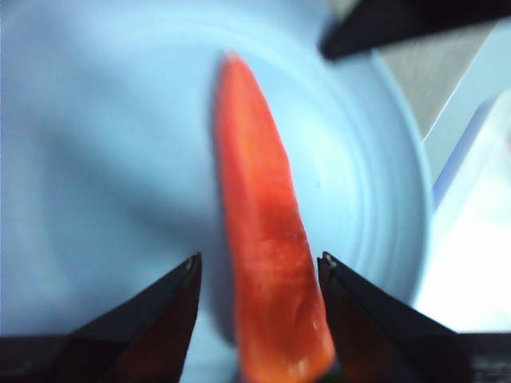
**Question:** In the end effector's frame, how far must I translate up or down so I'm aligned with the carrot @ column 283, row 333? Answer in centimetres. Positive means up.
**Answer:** -6.3

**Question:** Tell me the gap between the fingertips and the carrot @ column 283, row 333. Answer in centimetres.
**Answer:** 7.4

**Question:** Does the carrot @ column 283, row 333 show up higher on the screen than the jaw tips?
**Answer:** no

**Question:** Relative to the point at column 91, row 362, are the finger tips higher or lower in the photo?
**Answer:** higher

